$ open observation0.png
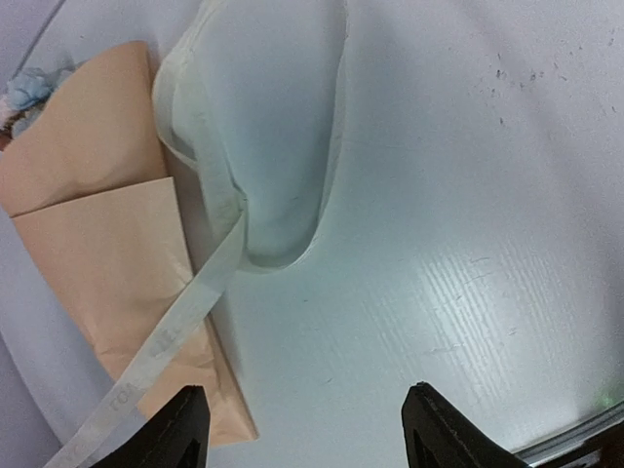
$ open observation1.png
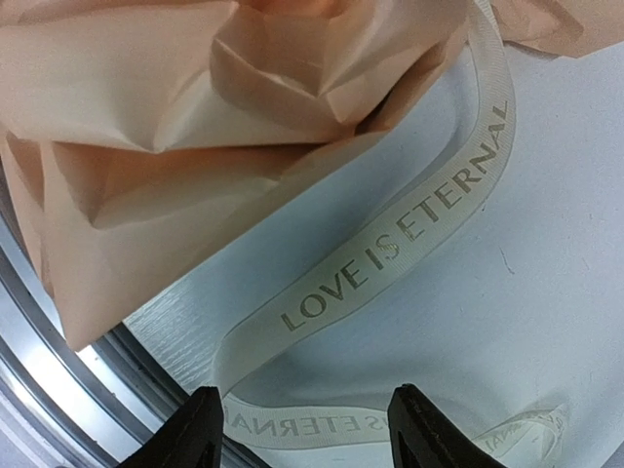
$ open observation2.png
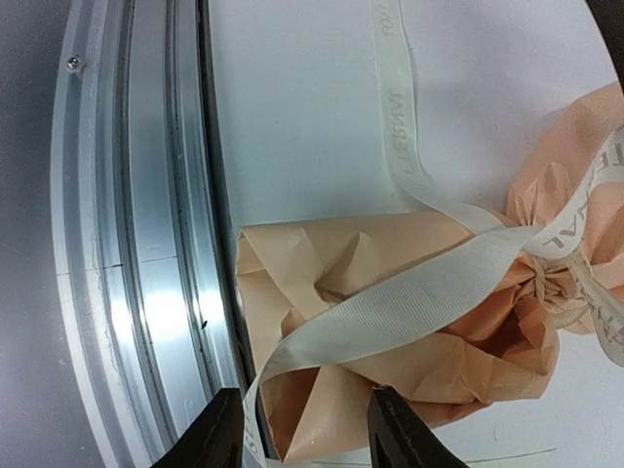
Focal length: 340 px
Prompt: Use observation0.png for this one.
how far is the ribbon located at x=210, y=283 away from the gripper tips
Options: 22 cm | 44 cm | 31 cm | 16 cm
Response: 16 cm

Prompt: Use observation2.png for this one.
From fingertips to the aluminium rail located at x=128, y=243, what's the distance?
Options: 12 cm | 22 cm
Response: 12 cm

